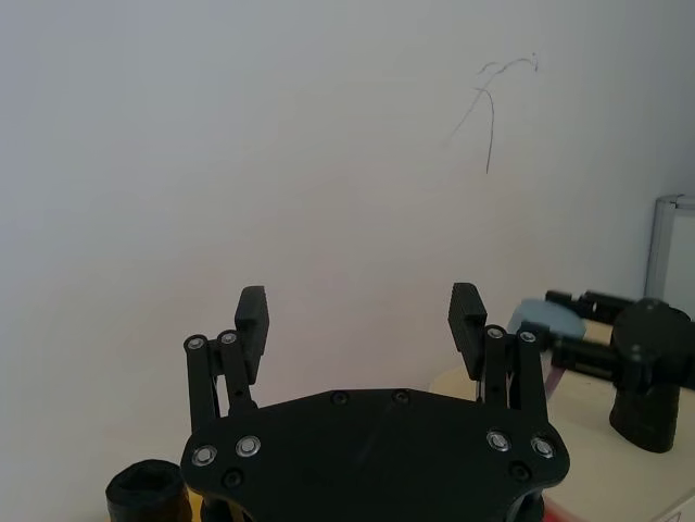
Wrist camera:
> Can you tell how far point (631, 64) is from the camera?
26.7 in.
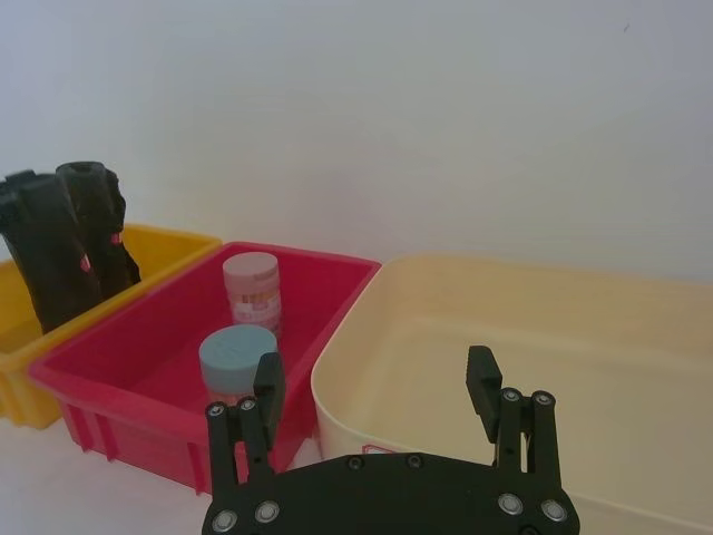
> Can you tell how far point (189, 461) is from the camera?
10.1 in.
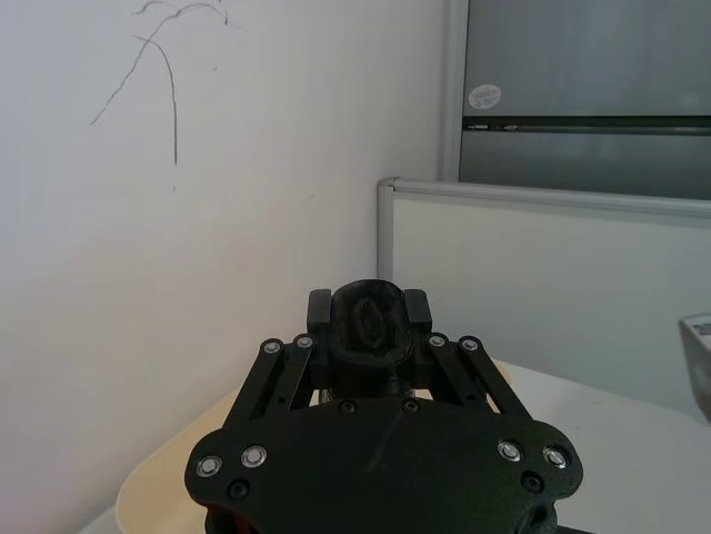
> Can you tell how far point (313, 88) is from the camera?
23.5 in.
